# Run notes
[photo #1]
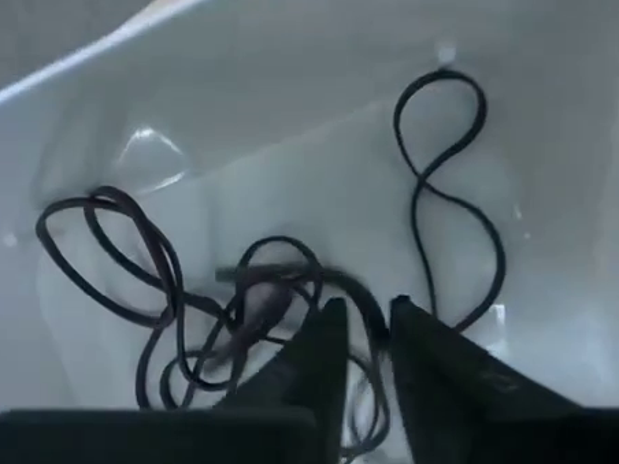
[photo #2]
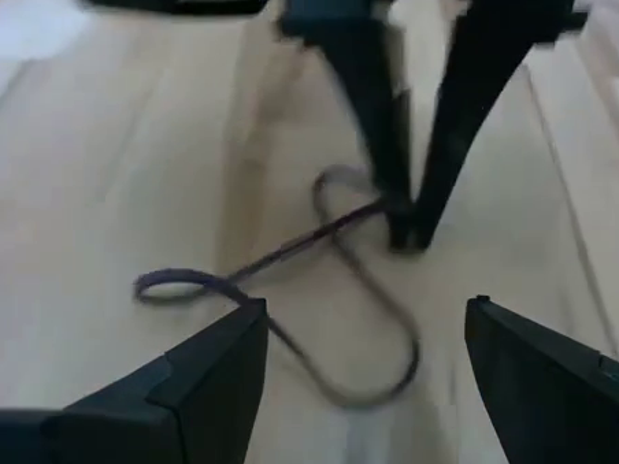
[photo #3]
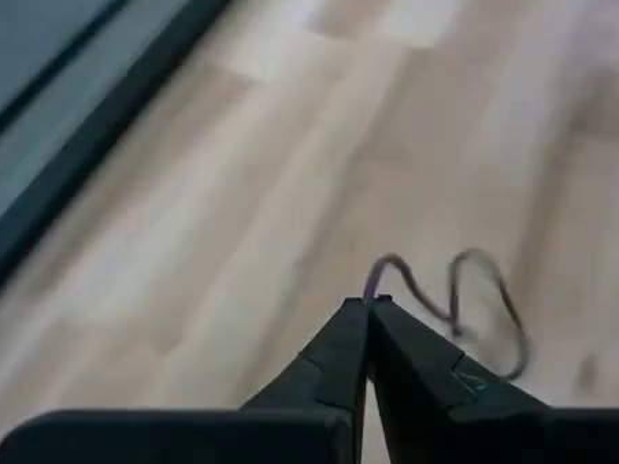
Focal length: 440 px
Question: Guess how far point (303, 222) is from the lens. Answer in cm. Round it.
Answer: about 24 centimetres

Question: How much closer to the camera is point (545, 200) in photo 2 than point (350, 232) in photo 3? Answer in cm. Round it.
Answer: 6 centimetres

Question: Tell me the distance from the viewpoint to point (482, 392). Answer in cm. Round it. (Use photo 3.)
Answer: about 6 centimetres

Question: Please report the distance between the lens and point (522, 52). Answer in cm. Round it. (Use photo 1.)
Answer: about 13 centimetres

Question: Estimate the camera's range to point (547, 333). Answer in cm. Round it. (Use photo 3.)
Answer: about 20 centimetres

